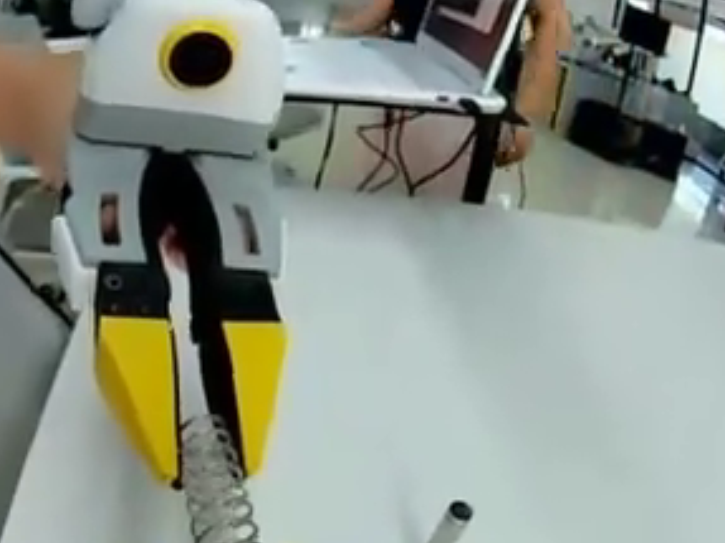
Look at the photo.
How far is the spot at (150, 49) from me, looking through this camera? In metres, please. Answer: 0.161 metres
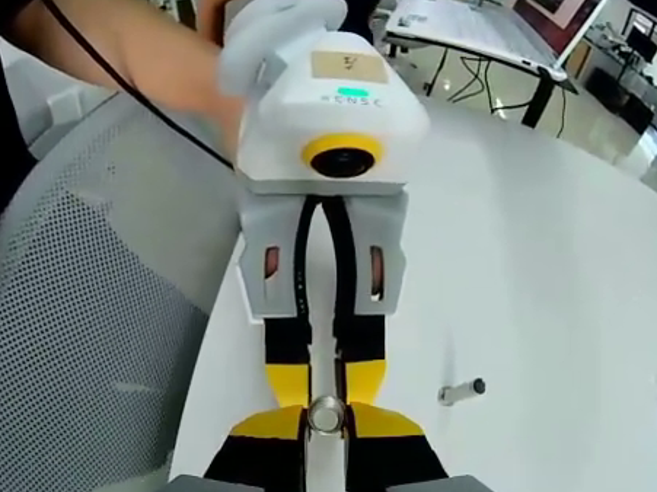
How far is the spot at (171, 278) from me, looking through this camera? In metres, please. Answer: 0.243 metres
